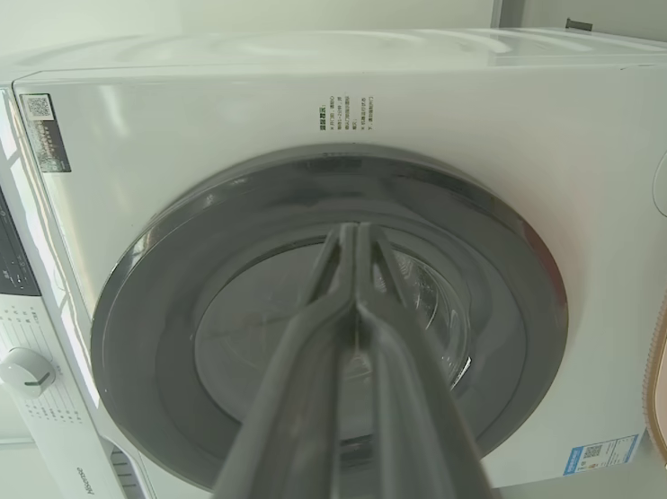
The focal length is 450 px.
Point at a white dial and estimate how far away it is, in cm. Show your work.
Pixel: (26, 373)
Endpoints: (6, 355), (43, 389)
Span in pixels = sqrt((43 - 6)**2 + (389 - 355)**2) = 50 px
Real span ~ 5.6 cm
Depth = focal length * real span / span in pixels = 450 * 5.6 / 50 = 50.4 cm
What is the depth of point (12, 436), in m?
1.235
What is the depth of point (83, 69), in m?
0.390
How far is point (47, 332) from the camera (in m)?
0.489
